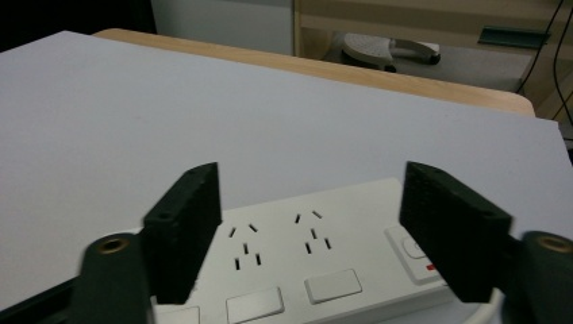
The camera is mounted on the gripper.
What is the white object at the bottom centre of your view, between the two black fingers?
It is a power board with sockets and switches.
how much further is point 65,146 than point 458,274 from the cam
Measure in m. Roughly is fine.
~0.22 m.
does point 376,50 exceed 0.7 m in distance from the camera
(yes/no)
Yes.
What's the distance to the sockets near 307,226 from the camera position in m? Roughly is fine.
~0.19 m.
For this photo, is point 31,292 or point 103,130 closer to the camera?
Point 31,292.
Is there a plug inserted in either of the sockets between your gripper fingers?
No, both are empty.
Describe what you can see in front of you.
A white power board with sockets and switches lies on a pale tabletop, between the two black fingers of my gripper. Beyond the table's wooden edge there is other wooden furniture, part of what looks like a chair base on the floor, and some dark cables at the right.
